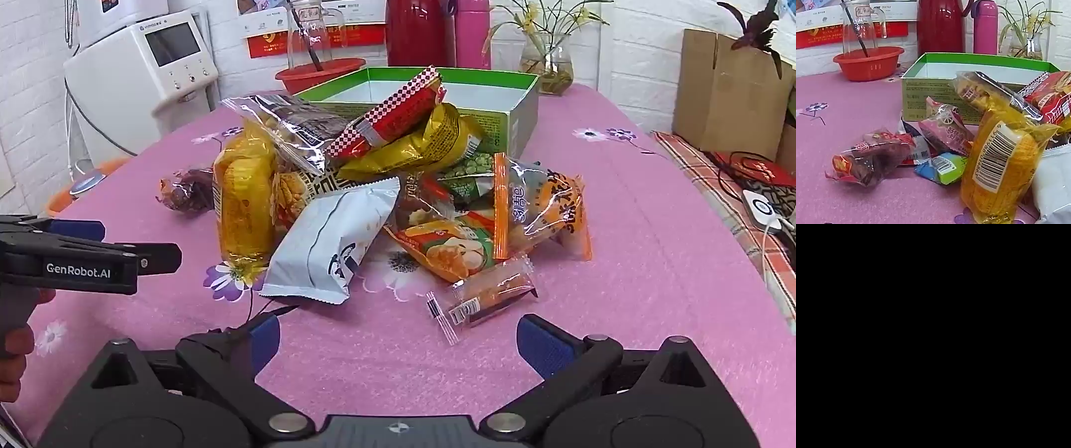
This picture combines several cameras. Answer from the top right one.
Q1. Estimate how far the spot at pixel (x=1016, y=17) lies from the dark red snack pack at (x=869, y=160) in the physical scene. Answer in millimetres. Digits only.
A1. 720

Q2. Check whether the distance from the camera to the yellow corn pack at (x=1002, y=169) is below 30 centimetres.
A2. yes

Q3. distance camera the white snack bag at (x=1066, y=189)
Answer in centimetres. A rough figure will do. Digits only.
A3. 19

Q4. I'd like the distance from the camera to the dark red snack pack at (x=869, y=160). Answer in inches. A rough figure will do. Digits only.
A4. 9

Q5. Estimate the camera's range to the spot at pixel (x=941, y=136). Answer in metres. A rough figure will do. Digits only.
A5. 0.26

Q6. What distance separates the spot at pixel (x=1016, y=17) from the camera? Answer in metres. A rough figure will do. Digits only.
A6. 0.76

